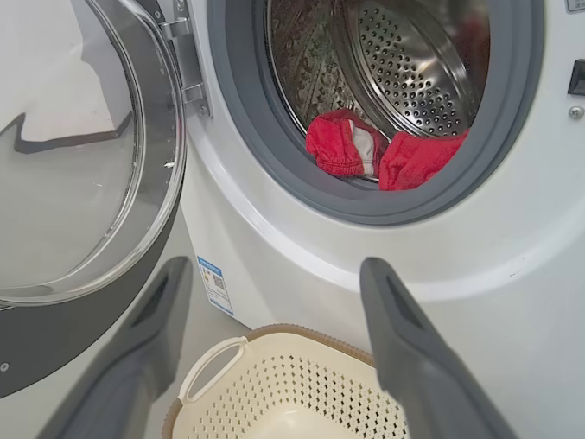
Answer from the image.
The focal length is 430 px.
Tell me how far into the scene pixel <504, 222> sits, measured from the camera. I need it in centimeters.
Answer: Around 34.0 cm.
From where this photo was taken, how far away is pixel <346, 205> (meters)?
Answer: I'd estimate 0.445 m.
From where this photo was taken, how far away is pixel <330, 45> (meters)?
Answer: About 0.614 m.
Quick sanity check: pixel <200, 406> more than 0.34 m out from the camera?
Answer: yes
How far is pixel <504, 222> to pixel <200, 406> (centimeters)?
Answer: Best guess: 37.2 cm.
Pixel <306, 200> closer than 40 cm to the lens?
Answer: no
